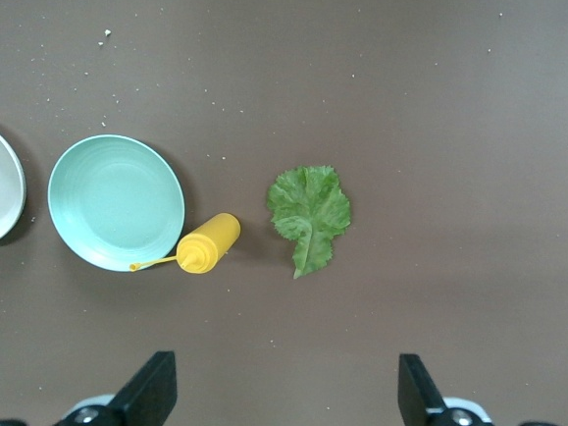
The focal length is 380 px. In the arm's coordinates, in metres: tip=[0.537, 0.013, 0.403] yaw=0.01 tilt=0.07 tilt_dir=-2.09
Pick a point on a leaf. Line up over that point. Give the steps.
Leaf: pixel (308, 203)
Going straight down, the gripper lands at: (315, 217)
Offset right in the picture ≈ -0.010 m
Offset up in the picture ≈ 0.021 m
Picture right, in the arm's axes = (cos(yaw), sin(yaw)) = (cos(0.01), sin(0.01)) = (1.000, 0.010)
Picture up, in the arm's axes = (-sin(yaw), cos(yaw)) = (-0.010, 1.000)
Move = offset right · picture right + offset up · picture up = -0.010 · (1.000, 0.010) + 0.021 · (-0.010, 1.000) = (-0.010, 0.021) m
New position = tip + move = (0.537, 0.013) + (-0.010, 0.021) = (0.527, 0.034) m
Length of the move = √((-0.010)² + 0.021²) = 0.023 m
Lined up to begin with (within 0.02 m)? 0.023 ≥ 0.02, so no
